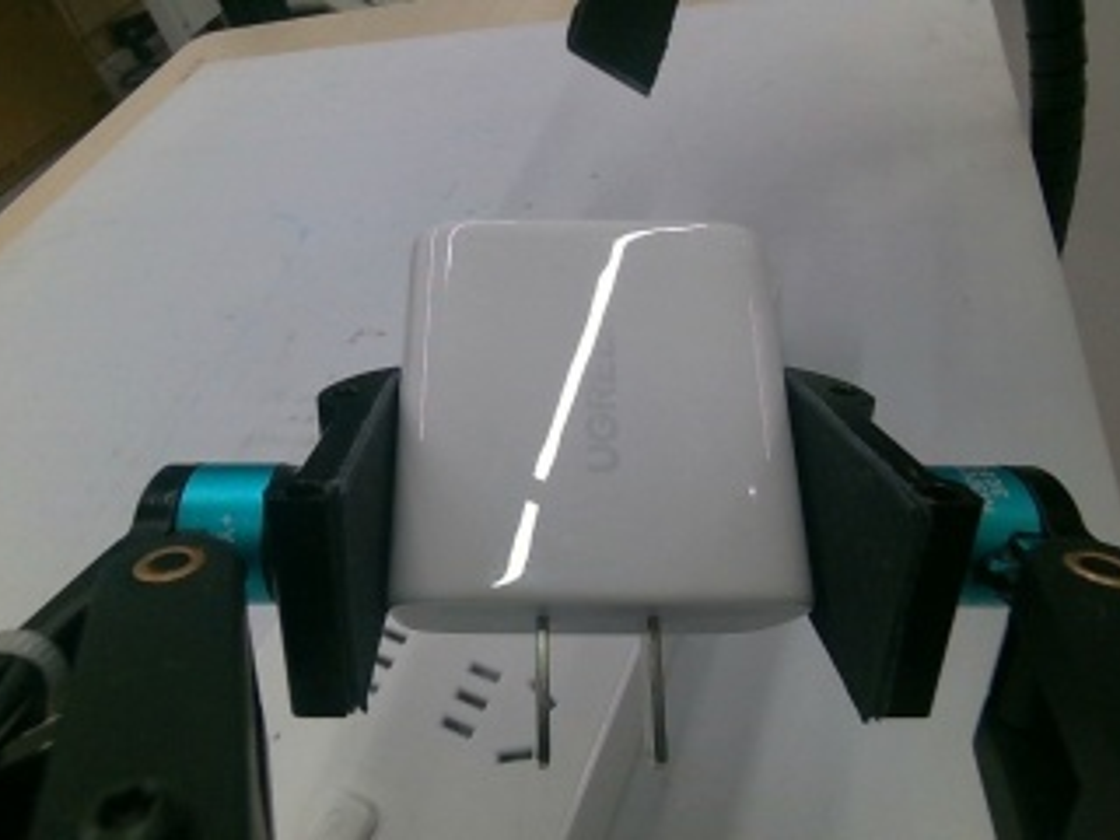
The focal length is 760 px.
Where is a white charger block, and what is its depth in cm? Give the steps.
Position in the image: (596, 505)
Edges: (400, 427), (789, 427)
Apparent span = 789 - 400 = 389 px
Real span: about 4.7 cm
Depth = focal length * real span / apparent span = 760 * 4.7 / 389 = 9.2 cm
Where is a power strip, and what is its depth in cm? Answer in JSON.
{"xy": [418, 768], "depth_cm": 15.8}
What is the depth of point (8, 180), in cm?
209.2
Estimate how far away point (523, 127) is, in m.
0.38
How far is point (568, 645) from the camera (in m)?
0.17
